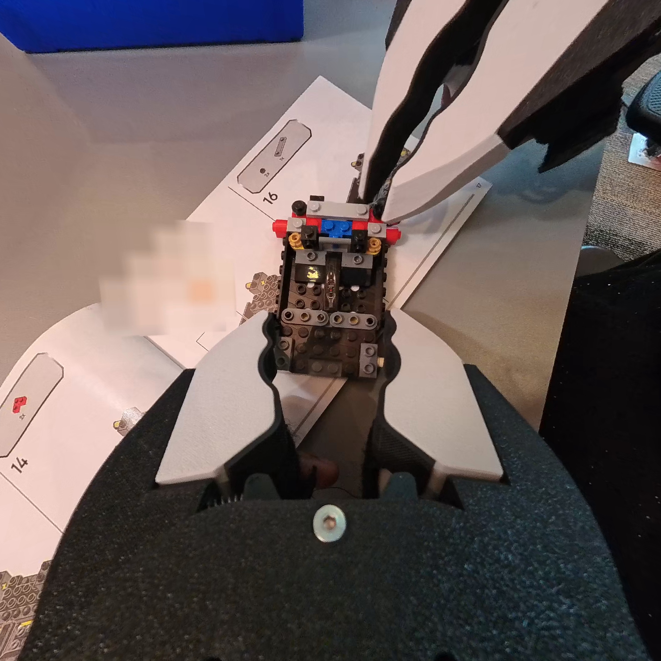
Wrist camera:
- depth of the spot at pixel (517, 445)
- 2.6 inches
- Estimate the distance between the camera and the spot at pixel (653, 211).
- 36.9 inches
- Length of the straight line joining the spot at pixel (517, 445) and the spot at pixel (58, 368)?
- 7.2 inches
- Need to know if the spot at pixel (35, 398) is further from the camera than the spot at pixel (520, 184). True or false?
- false
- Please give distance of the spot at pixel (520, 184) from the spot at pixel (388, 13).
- 6.0 inches
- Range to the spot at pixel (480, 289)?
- 6.0 inches
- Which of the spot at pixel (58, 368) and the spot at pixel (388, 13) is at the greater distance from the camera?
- the spot at pixel (388, 13)
